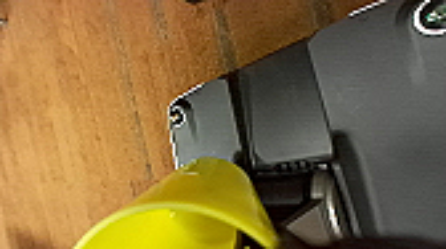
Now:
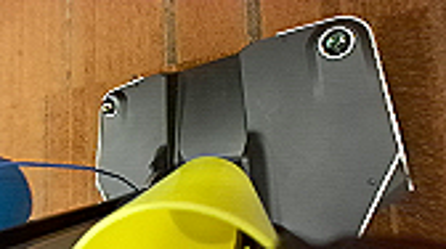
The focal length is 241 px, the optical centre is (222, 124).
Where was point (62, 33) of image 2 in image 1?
[111, 43]
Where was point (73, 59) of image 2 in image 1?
[126, 67]
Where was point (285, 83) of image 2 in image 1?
[371, 71]
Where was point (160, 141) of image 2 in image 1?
[234, 146]
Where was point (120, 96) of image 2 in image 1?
[184, 104]
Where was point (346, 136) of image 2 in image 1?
out of view
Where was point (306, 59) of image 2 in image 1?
[397, 38]
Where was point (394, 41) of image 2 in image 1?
out of view
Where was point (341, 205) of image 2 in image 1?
out of view
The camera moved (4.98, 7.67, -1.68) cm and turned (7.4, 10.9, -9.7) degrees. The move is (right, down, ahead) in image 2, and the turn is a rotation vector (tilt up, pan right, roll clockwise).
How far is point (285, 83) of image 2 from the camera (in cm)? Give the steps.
Same point in image 1: (371, 71)
Lens distortion: small
Without the rotation = (371, 71) rotated by (-7.4, -10.9, 9.7) degrees = (316, 126)
Disparity in y = 126 - 83 = 43 px
Pixels from centre = 126 - 124 = 2 px
Depth = (focal length * move down - pixels from centre * move ahead) / disparity = (241 * 7.67 - 2 * (-1.68)) / 43 = (1848.47 - (-3.36)) / 43 = 1851.83 / 43 = 43.1 cm
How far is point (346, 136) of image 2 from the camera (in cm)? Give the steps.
Same point in image 1: out of view, so can't triangulate
Depth by eye ~ 38.2 cm
